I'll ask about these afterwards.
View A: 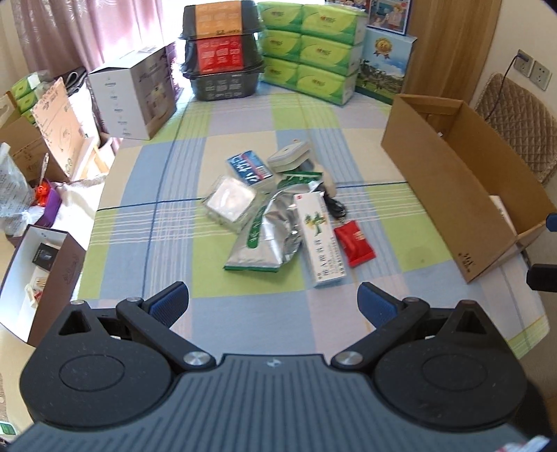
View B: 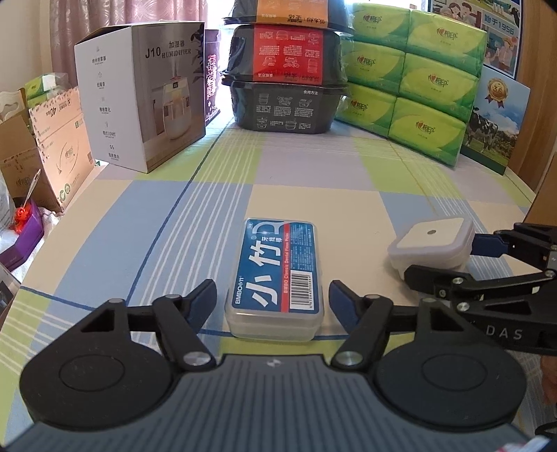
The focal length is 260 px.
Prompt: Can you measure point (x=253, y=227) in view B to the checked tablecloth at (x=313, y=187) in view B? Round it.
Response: 0.13 m

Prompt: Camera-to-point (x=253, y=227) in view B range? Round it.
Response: 0.17 m

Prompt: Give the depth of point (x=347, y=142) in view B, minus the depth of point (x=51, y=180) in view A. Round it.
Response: -0.41 m

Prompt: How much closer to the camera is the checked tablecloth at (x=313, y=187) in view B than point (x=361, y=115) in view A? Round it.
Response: 0.29 m

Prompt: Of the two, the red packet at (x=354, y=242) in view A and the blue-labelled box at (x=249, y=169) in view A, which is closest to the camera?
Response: The red packet

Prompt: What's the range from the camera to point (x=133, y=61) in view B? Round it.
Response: 0.20 m

